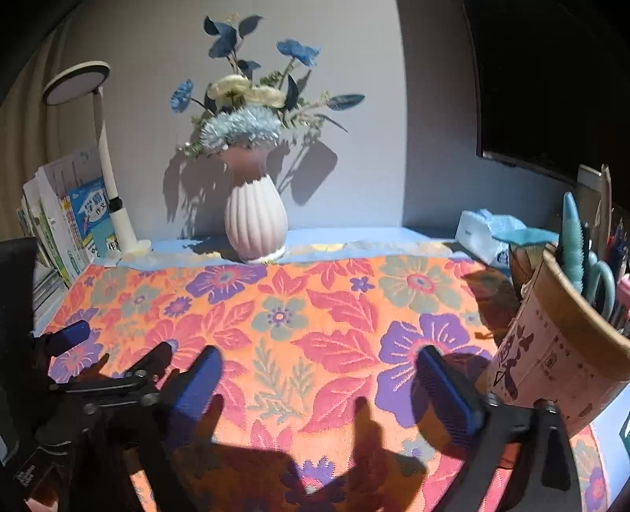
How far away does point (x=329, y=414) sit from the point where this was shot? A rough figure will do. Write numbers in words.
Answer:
one hundred fifty-two millimetres
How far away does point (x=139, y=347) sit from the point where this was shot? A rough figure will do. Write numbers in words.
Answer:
two hundred eight millimetres
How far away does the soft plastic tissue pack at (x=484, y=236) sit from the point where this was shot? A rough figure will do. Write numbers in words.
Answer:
two hundred seventy-five millimetres
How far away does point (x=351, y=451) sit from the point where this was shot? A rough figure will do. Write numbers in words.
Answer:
one hundred twenty-seven millimetres
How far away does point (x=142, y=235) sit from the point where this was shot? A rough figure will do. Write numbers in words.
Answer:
four hundred ninety-two millimetres
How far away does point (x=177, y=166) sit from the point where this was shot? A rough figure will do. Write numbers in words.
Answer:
four hundred one millimetres
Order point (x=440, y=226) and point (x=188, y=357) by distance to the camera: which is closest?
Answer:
point (x=188, y=357)
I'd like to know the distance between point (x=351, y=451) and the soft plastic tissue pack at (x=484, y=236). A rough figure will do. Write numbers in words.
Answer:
three hundred seven millimetres
